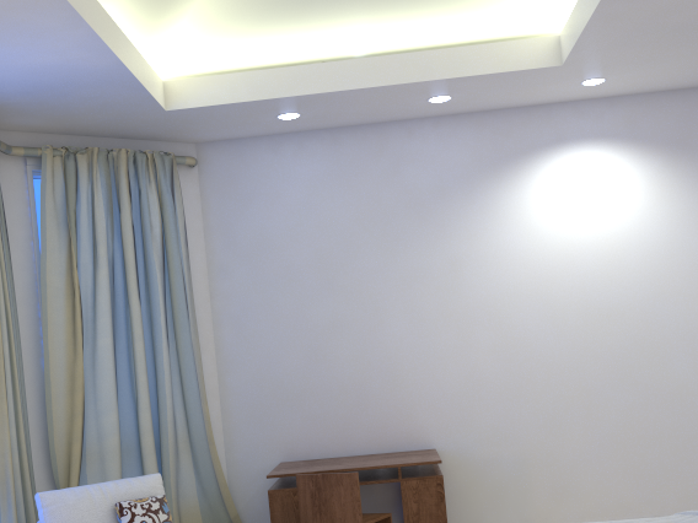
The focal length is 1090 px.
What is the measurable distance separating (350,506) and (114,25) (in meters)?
2.43

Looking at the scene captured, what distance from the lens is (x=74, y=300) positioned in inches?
223

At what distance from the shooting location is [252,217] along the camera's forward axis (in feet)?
20.9

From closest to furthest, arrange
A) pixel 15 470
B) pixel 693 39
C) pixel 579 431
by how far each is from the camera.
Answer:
pixel 15 470 < pixel 693 39 < pixel 579 431

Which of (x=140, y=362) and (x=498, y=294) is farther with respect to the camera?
(x=498, y=294)

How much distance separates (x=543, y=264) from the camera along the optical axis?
20.7 feet

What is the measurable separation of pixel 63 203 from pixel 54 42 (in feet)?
4.99

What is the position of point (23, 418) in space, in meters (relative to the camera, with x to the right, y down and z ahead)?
(-1.58, 0.76, 5.19)

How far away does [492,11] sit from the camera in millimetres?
5574

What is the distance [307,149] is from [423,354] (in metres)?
1.36

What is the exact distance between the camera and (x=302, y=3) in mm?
5449

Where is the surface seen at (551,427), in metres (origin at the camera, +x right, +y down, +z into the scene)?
(1.16, 0.95, 6.21)

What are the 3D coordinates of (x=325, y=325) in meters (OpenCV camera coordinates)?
(-0.14, 0.37, 6.31)

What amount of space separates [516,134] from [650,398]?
1687 mm

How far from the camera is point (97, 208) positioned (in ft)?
19.1

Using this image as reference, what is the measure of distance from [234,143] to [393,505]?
7.55 feet

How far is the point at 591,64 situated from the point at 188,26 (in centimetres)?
201

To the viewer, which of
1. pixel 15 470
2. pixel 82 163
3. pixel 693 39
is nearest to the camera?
pixel 15 470

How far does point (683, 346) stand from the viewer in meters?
6.23

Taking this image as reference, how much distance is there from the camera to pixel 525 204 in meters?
6.33

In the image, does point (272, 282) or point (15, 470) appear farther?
point (272, 282)

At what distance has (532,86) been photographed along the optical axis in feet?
19.4
